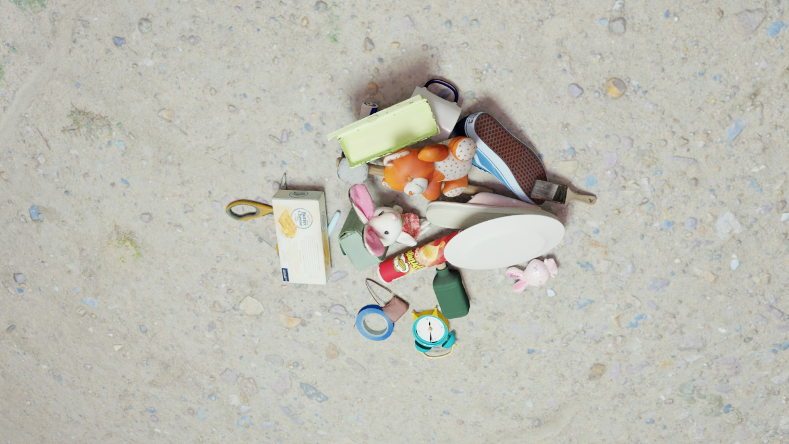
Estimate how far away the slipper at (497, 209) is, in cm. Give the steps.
Edges: (427, 219), (540, 208)
Real size across the view: about 23.0 cm
Size in pixels = sqrt((540 - 427)^2 + (219 - 208)^2) = 114 px
Focal length: about 570 px
Distance from the camera = focal length * real size / size in pixels = 570 * 23.0 / 114 = 115.0 cm
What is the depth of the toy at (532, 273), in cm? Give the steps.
Edges: (507, 276), (555, 260)
Real size across the view: about 10.9 cm
Size in pixels = sqrt((555 - 507)^2 + (276 - 260)^2) = 51 px
Distance from the camera = focal length * real size / size in pixels = 570 * 10.9 / 51 = 121.8 cm
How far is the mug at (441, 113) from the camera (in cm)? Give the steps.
Edges: (427, 81), (450, 134)
Real size across the view: about 11.2 cm
Size in pixels = sqrt((450 - 427)^2 + (134 - 81)^2) = 58 px
Distance from the camera = focal length * real size / size in pixels = 570 * 11.2 / 58 = 110.1 cm
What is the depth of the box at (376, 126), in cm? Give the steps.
Edges: (342, 151), (432, 112)
Real size across the view: about 18.0 cm
Size in pixels = sqrt((432 - 342)^2 + (151 - 112)^2) = 98 px
Distance from the camera = focal length * real size / size in pixels = 570 * 18.0 / 98 = 104.7 cm
